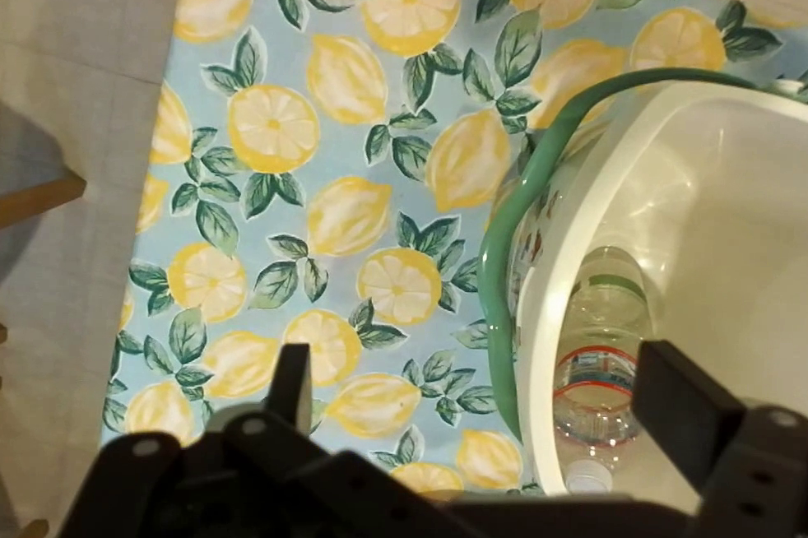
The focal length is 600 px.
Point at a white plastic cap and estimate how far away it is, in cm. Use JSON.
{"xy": [587, 477], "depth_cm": 38.5}
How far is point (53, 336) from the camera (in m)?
1.48
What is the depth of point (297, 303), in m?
0.58
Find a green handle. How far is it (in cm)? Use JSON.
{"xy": [492, 271], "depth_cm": 48.5}
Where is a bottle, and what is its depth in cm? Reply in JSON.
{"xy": [591, 424], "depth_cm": 42.1}
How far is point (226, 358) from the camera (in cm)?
59.8
